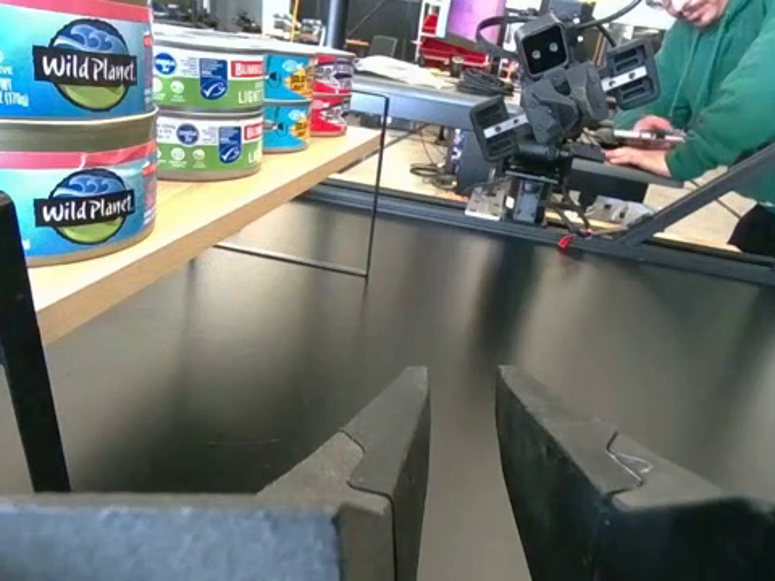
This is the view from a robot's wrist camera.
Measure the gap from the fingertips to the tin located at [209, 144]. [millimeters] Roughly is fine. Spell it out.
two hundred twelve millimetres
